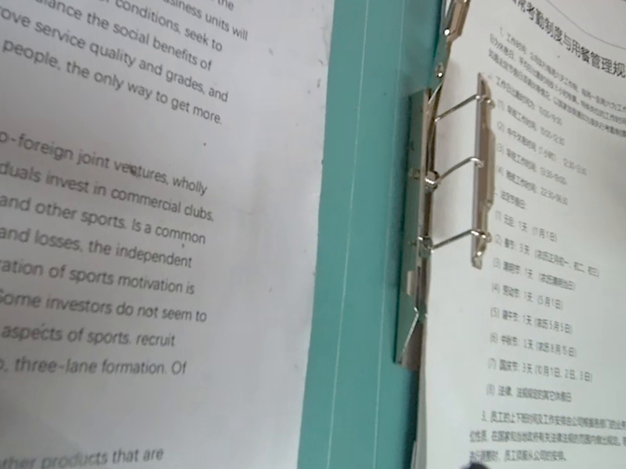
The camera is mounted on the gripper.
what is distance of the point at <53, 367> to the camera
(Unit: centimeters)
11.5 centimeters
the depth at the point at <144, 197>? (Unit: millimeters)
129 millimeters
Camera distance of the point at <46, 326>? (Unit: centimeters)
11.4 centimeters
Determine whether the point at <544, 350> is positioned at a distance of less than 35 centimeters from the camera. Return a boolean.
true
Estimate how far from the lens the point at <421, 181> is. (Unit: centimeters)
19.5 centimeters
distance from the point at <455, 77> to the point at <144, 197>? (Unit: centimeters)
14.6 centimeters
